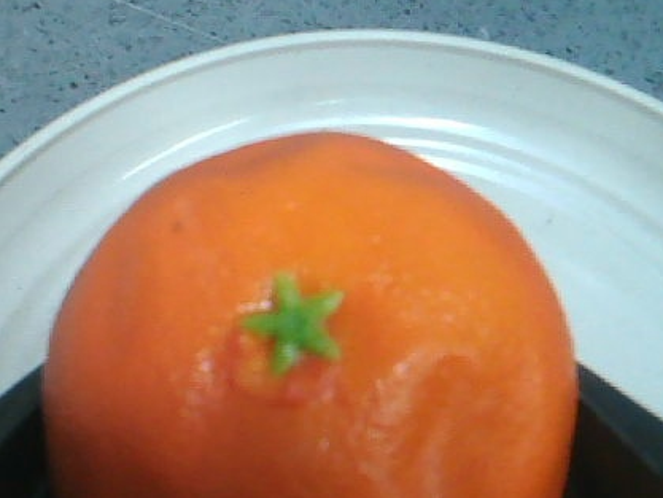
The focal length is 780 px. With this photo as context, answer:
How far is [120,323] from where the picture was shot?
86 millimetres

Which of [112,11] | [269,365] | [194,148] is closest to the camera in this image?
[269,365]

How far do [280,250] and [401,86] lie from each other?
4.21 inches

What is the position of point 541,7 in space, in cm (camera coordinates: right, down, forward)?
(6.4, -7.4, 24.0)

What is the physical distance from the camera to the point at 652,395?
0.164 m

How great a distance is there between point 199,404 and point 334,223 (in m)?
0.025

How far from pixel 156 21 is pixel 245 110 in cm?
6.2

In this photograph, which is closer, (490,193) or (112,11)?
(490,193)

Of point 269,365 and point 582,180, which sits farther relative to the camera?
point 582,180

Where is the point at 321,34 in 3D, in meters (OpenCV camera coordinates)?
(-0.002, -0.049, 0.178)

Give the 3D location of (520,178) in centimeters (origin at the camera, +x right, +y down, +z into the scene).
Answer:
(4.5, -1.7, 18.6)

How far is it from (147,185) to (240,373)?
3.88 inches

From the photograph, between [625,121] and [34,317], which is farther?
[625,121]

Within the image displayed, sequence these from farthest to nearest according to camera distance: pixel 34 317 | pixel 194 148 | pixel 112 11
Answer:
pixel 112 11, pixel 194 148, pixel 34 317

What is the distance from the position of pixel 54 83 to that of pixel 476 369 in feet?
0.521

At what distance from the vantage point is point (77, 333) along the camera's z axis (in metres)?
0.090

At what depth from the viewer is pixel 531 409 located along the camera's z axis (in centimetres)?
8.8

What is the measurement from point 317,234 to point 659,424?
1.75 inches

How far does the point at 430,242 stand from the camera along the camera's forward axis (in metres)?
0.089

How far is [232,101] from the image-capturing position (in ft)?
0.577

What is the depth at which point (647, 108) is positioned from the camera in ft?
0.583

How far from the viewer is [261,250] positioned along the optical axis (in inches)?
3.43

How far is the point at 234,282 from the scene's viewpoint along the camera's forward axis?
0.279 ft
